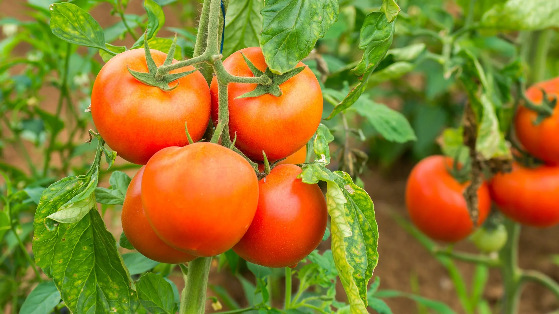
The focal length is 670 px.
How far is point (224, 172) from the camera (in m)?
0.379
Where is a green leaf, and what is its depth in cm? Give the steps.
Location: (349, 231)
Endpoints: (321, 163), (365, 312)
Apparent size = √((365 − 321)² + (312 − 163)²) = 155 px
Real size ≈ 9.5 cm
Distance from the camera = focal length × real size ÷ apparent size = 670 × 9.5 ÷ 155 = 41.1 cm
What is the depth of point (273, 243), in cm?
41.8
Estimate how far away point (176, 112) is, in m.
0.399
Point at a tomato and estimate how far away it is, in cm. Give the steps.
Location: (147, 107)
Endpoints: (91, 99), (208, 117)
Apparent size = √((208 − 91)² + (117 − 99)²) = 118 px
Real size ≈ 7.1 cm
Distance from the camera = focal length × real size ÷ apparent size = 670 × 7.1 ÷ 118 = 40.3 cm
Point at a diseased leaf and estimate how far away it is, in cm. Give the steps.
Location: (81, 255)
Endpoints: (47, 188), (113, 312)
Apparent size = √((113 − 47)² + (312 − 188)²) = 140 px
Real size ≈ 9.0 cm
Distance from the camera = focal length × real size ÷ apparent size = 670 × 9.0 ÷ 140 = 43.1 cm
